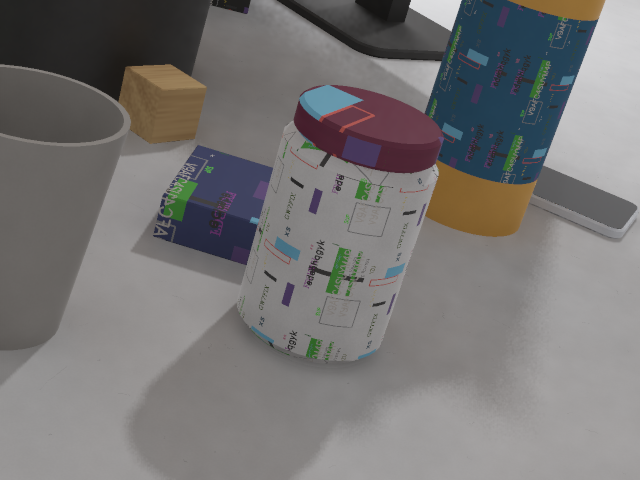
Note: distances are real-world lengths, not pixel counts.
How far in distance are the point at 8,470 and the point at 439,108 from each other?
41.9 cm

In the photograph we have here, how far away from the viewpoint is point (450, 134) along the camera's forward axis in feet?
2.530

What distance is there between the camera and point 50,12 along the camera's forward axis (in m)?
0.776

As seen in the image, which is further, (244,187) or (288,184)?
(244,187)

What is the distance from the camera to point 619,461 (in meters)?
0.581

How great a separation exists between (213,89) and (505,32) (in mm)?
264

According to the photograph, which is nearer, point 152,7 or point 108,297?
point 108,297

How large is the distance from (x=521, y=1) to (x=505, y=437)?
289 millimetres

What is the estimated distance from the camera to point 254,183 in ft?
2.285

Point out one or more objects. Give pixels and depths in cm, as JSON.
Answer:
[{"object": "box", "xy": [214, 204], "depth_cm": 65.5}]

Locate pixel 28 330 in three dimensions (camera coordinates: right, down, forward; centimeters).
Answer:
(-13.0, 4.0, 52.4)

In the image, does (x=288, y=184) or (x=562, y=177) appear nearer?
(x=288, y=184)

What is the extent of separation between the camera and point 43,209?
0.487 m

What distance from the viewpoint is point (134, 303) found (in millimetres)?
591

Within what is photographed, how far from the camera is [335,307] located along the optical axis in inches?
22.30

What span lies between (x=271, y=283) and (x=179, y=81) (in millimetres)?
257

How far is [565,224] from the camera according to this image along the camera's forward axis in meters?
0.853

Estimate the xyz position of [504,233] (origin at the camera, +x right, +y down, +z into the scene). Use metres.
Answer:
(0.126, -0.004, 0.800)
